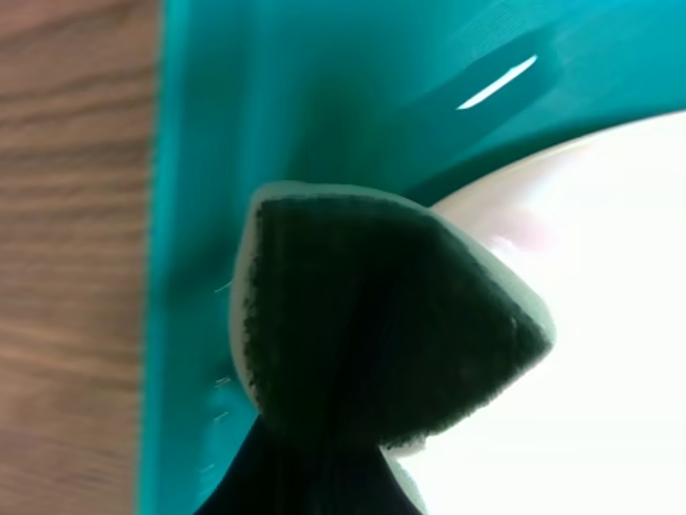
what depth is pixel (x=109, y=482) at
=> around 140 mm
Pixel (x=400, y=166) closer than 260 mm to the lens?
=> yes
Tell me the distance from the camera to pixel (x=685, y=316).
=> around 100 mm
What depth would a depth sensor at the camera report for pixel (x=445, y=148)?
=> around 102 mm
Please tell me the depth of pixel (x=632, y=255) as seen from the camera.
=> around 97 mm
For this image, determine the depth of pixel (x=540, y=118).
=> around 99 mm
Based on this photo, what's the distance between pixel (x=400, y=166) and pixel (x=685, y=316)?
=> around 66 mm
